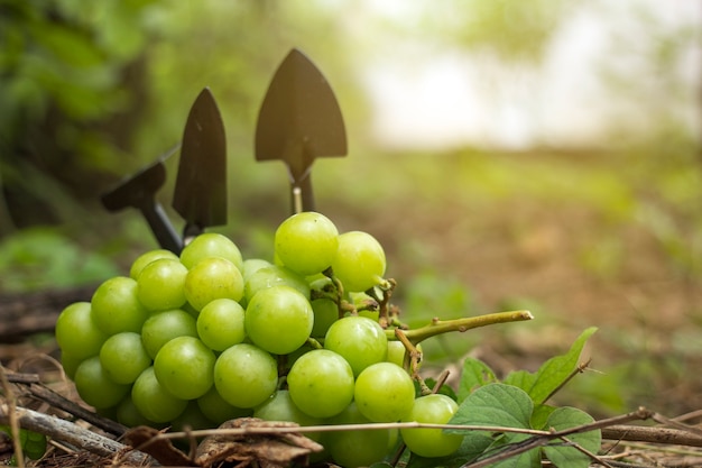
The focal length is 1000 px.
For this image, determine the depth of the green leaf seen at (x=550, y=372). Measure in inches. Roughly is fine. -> Approx. 15 inches
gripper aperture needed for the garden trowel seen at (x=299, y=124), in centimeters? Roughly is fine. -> Approx. 4 centimeters
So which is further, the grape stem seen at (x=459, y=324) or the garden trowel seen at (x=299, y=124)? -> The garden trowel
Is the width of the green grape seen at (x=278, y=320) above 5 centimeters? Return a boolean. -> False
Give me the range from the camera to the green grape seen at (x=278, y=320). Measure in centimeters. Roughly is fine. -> Approx. 34 centimeters
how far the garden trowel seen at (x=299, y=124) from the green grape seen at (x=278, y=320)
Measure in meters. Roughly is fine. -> Approx. 0.12 meters
